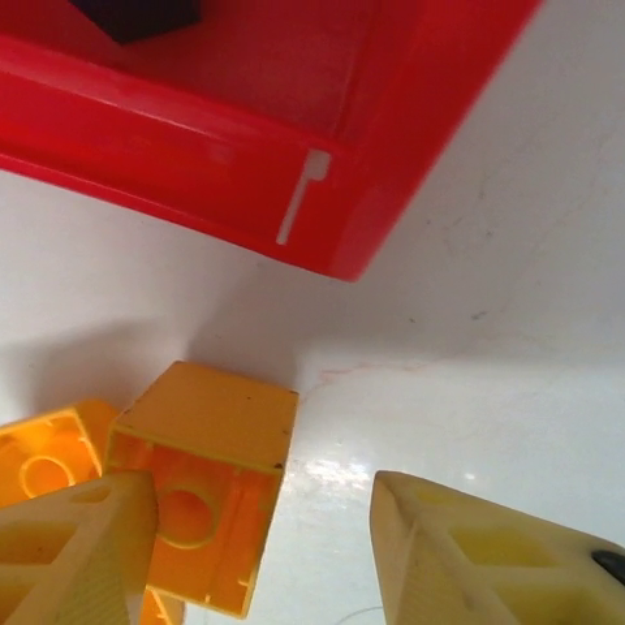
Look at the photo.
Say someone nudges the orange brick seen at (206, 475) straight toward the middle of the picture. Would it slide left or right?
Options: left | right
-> right
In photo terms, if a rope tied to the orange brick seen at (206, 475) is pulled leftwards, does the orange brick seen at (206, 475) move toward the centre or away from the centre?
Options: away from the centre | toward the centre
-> away from the centre
